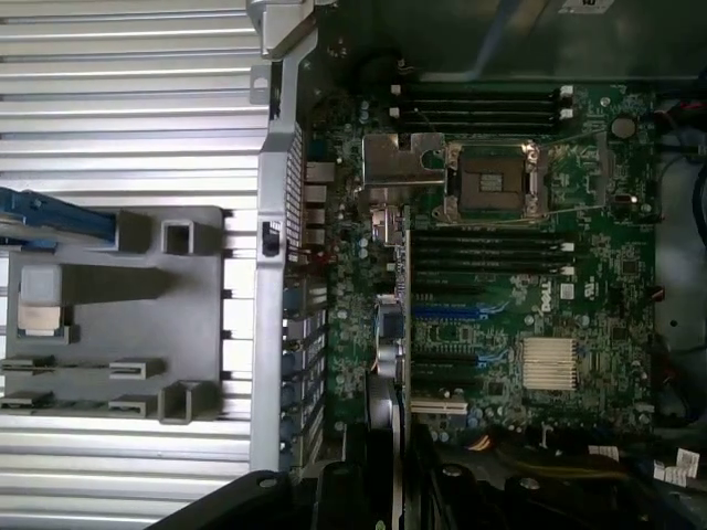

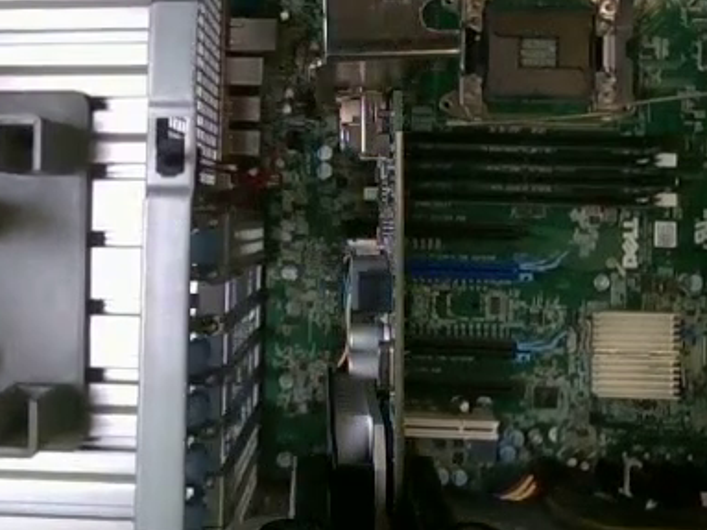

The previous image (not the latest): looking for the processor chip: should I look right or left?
Right.
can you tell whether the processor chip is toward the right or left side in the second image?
Right.
